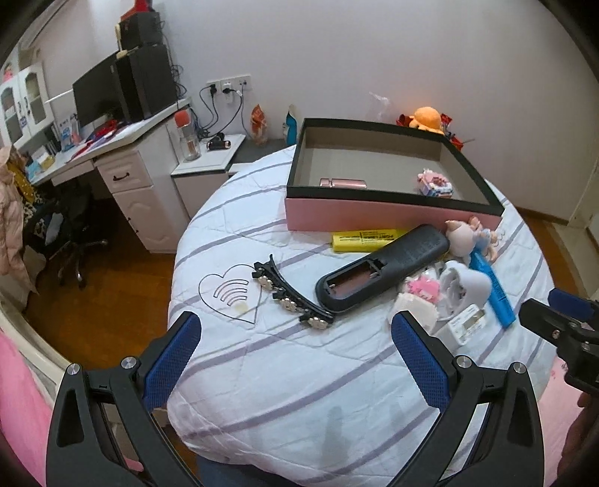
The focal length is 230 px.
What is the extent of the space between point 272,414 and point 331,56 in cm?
126.9

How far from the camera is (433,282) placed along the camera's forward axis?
174mm

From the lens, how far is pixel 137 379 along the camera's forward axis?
56 mm

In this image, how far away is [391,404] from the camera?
13.8 cm

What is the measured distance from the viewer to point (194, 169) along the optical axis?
0.97 metres

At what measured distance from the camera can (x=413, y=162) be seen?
0.37 meters

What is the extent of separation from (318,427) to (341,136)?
0.43 m

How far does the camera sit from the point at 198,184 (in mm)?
1019

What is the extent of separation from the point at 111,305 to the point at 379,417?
143.6cm

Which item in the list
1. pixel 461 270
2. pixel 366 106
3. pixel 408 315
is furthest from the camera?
pixel 366 106

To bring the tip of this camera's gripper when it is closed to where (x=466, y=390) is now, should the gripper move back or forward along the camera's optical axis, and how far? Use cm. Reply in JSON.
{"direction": "back", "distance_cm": 8.4}

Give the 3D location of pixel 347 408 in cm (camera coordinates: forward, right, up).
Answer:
(14.0, 4.0, -12.3)

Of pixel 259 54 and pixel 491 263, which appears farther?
pixel 259 54

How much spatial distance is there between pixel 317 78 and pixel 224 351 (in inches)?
47.54

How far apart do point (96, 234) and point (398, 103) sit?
2252 mm

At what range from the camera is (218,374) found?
0.16m

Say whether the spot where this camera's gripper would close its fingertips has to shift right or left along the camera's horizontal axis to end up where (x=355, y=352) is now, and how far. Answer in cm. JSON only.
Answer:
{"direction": "right", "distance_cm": 5.0}

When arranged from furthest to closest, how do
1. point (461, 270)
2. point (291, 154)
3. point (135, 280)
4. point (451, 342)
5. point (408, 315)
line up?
point (135, 280), point (291, 154), point (461, 270), point (451, 342), point (408, 315)

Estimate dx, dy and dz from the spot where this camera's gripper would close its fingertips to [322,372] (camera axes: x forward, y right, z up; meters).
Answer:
(0.031, 0.022, -0.064)

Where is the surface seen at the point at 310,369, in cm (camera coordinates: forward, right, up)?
(16.4, 1.3, -9.8)

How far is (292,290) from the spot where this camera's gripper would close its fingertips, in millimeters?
74

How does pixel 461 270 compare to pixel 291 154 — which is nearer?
pixel 461 270

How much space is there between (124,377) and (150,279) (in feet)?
4.28

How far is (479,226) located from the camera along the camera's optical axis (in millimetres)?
209

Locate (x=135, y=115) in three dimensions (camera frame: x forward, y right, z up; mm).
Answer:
(761, -744, 615)

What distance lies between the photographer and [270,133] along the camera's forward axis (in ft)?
3.87

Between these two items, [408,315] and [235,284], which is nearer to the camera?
[408,315]
